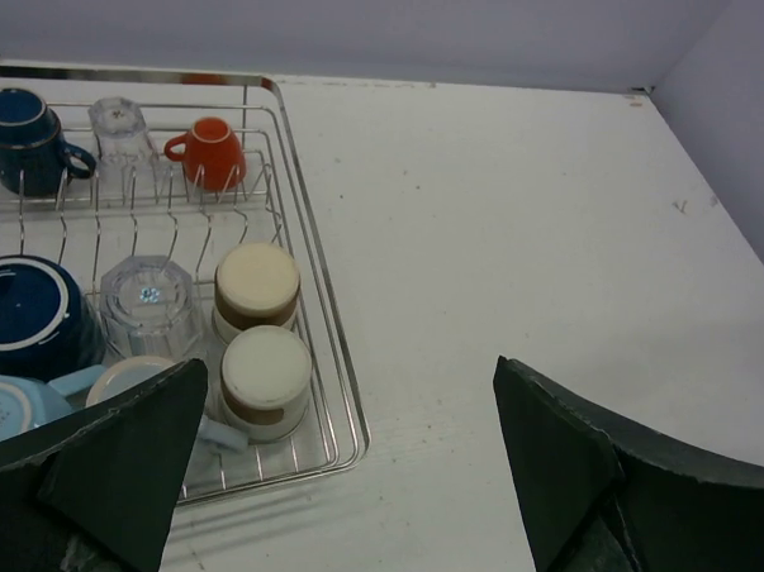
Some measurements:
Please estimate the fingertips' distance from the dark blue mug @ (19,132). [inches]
My estimate: 17.0 in.
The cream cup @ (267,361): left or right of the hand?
I'm going with left.
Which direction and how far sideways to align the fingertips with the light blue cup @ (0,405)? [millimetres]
205 mm left, approximately.
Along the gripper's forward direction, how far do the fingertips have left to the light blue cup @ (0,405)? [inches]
Around 2.6 in to go.
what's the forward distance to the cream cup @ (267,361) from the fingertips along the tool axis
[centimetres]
13.3 cm or so.
